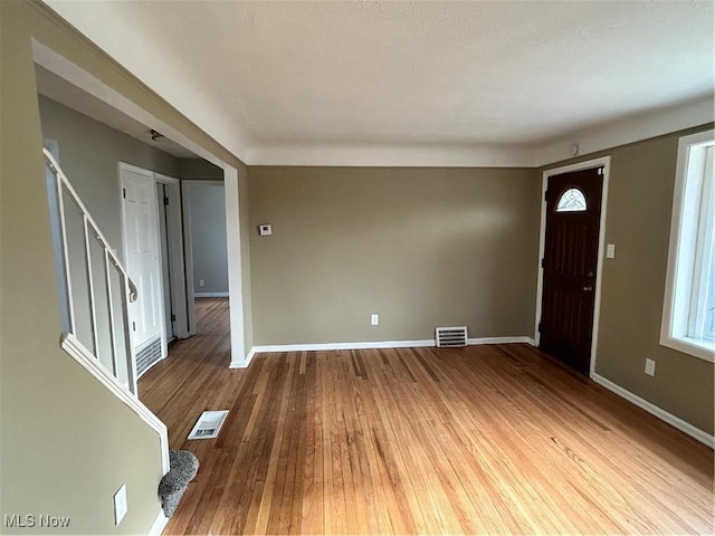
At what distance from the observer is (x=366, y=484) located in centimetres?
202

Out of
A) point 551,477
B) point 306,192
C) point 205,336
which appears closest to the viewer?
point 551,477

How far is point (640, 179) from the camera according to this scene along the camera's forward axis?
2.88 meters

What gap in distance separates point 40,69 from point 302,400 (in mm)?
2726

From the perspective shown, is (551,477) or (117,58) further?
(551,477)

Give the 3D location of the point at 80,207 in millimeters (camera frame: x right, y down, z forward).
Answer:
(-1111, -245, 1419)

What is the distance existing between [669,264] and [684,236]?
220 mm

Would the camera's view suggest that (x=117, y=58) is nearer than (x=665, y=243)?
Yes

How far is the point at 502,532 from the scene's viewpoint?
5.60 ft

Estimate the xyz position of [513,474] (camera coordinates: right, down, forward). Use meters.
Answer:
(0.93, 1.23, 2.11)

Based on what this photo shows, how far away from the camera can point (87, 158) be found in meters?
2.77

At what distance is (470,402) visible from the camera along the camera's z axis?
2.96 meters

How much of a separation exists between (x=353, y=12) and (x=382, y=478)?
2354mm

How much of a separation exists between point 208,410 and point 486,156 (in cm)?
385

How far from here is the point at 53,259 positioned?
3.58 ft

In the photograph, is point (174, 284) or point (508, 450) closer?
point (508, 450)

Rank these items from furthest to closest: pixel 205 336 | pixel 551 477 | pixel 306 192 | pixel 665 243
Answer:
pixel 205 336
pixel 306 192
pixel 665 243
pixel 551 477

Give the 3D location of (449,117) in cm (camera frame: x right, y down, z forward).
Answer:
(74, -121, 285)

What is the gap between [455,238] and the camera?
4211 millimetres

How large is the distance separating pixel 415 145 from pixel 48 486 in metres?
3.75

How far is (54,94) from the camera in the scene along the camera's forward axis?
228 cm

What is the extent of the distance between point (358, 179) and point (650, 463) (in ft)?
11.2

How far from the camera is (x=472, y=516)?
5.91ft
